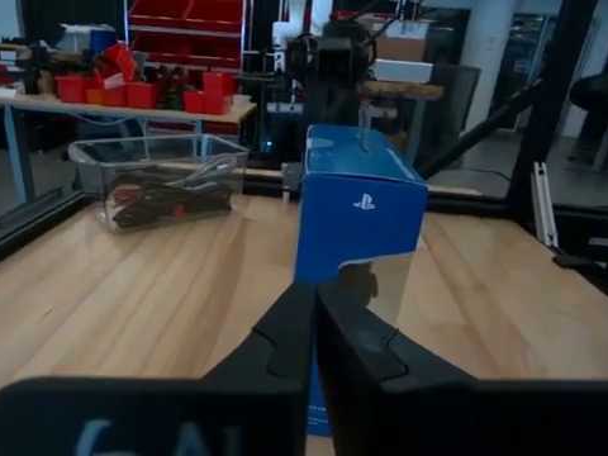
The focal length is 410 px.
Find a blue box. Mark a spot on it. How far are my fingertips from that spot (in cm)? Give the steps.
Where the fingertips would meet: pixel (318, 303), depth ≈ 11.0 cm
Blue box: pixel (362, 202), depth ≈ 21.6 cm
Forward = object depth - fingertip depth = 21.6 - 11.0 = 10.6 cm
Right of the fingertips ≈ 3.3 cm
Down from the fingertips ≈ -3.5 cm
Straight-line distance = √(forward² + right² + down²) = √(10.6² + 3.3² + (-3.5)²) = 11.6 cm
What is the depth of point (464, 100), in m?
2.828
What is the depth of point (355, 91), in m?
0.516
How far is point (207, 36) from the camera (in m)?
4.070
